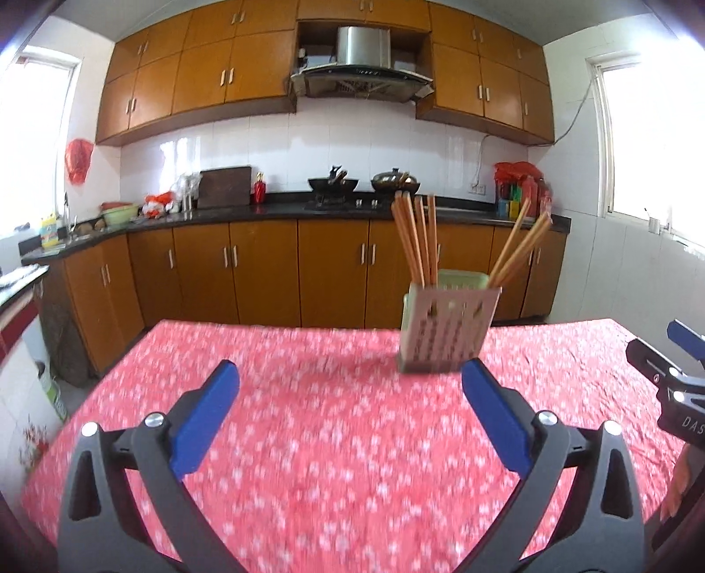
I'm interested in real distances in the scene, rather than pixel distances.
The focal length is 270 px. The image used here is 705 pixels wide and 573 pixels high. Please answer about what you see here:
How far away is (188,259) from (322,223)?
0.836 meters

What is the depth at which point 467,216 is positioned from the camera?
5.079ft

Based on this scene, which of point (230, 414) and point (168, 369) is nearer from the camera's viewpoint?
point (230, 414)

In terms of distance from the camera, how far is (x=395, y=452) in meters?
0.260

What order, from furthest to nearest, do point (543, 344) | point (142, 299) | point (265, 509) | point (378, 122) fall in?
1. point (378, 122)
2. point (142, 299)
3. point (543, 344)
4. point (265, 509)

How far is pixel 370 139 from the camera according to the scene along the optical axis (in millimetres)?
1805

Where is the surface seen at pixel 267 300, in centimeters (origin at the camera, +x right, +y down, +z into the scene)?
(-49.6, 7.3, 154.6)

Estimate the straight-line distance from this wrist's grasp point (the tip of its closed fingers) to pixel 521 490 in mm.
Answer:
99

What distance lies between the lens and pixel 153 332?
17.63 inches

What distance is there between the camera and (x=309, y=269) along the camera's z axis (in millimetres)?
1504

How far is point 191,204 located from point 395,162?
5.211ft

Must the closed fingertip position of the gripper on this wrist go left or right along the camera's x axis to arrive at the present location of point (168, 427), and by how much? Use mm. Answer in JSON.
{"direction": "left", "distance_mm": 57}

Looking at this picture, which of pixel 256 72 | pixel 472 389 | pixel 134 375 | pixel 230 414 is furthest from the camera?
pixel 256 72

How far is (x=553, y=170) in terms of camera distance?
1638 millimetres

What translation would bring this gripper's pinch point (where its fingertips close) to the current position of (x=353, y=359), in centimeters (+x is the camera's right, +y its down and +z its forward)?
(0.4, 8.2, 30.0)

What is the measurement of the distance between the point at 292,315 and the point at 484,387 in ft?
5.136

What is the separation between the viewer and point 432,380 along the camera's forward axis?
15.11 inches

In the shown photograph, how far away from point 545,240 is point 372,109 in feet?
5.283

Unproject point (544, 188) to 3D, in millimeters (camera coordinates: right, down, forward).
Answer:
(1504, -771, 1609)

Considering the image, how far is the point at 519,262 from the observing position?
0.312 m

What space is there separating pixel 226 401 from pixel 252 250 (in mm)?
1444

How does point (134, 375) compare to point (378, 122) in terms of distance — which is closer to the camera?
point (134, 375)

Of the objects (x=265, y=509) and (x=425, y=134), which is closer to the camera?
(x=265, y=509)

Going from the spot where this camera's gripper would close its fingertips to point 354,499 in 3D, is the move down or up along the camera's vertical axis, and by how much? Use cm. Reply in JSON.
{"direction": "down", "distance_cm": 16.8}

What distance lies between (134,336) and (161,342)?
4.820 ft

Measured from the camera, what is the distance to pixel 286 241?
1433 mm

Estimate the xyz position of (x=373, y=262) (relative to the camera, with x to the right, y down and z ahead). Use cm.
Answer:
(12.7, -14.7, 152.8)
